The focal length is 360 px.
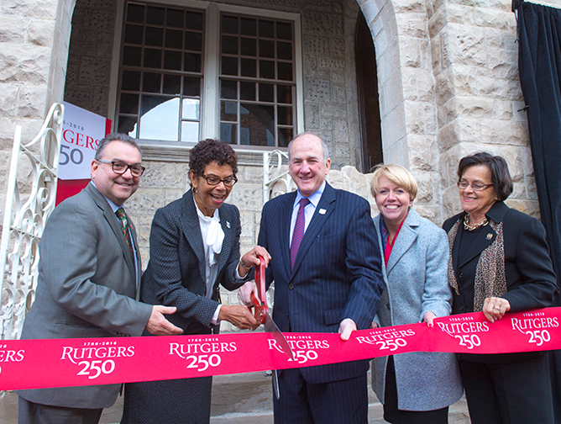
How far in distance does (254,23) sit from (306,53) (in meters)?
1.17

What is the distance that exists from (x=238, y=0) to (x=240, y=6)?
110 mm

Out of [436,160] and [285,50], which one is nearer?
[436,160]

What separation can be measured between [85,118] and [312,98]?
381 centimetres

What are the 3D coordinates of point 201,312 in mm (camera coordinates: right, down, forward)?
(-385, 487, 1764)

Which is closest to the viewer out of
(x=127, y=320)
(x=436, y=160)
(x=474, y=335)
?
(x=127, y=320)

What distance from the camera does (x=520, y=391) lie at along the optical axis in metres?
1.84

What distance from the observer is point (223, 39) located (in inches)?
268

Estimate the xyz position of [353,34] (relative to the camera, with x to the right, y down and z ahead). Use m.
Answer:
(1.38, -3.37, 6.91)

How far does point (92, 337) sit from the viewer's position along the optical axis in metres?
1.66

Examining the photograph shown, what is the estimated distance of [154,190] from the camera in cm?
565

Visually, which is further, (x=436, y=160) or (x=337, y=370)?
(x=436, y=160)

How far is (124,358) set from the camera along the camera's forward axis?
1570 millimetres

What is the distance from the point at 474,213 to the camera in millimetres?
2199

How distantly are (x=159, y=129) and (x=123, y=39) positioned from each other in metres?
1.72

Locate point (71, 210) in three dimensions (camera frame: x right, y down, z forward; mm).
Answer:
(-949, -6, 1653)

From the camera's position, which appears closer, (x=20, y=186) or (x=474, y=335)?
(x=474, y=335)

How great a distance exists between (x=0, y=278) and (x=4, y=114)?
165 centimetres

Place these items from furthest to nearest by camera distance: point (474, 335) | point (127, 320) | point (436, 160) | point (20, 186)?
point (436, 160) > point (20, 186) > point (474, 335) > point (127, 320)

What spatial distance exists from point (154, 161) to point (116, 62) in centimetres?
193

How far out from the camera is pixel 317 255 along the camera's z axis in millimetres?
1822

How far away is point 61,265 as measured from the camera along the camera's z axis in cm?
154

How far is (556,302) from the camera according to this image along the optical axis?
330 cm
